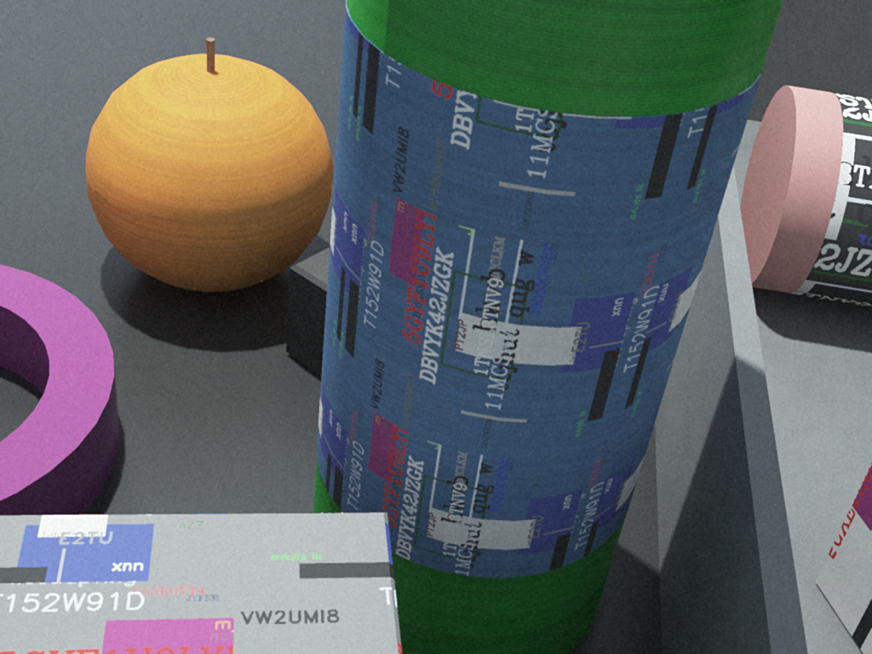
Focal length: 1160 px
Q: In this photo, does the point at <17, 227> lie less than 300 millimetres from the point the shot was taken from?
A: No.
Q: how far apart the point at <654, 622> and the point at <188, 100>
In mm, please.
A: 196
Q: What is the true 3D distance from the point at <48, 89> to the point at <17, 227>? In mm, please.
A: 103
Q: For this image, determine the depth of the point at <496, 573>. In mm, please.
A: 246
